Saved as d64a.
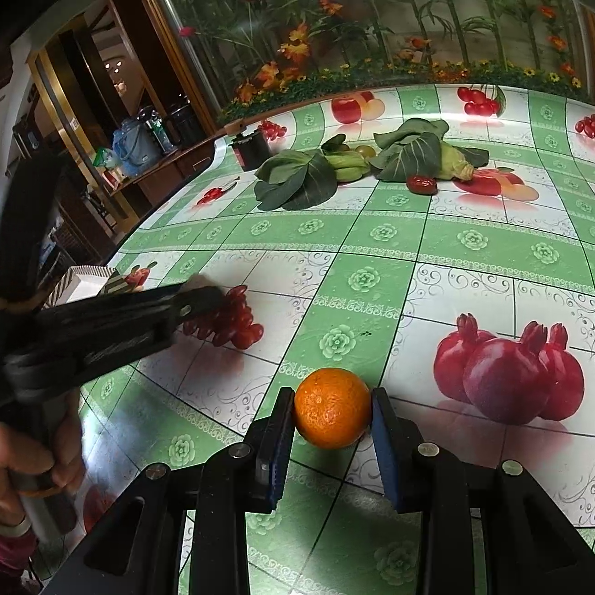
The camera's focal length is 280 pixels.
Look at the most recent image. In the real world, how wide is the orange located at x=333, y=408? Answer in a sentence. The breadth of the orange located at x=333, y=408 is about 3.0 cm.
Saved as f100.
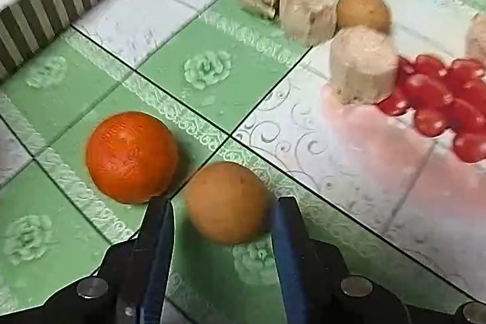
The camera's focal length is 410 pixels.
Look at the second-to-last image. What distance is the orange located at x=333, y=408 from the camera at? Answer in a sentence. The estimated depth of the orange located at x=333, y=408 from the camera is 10.2 cm.
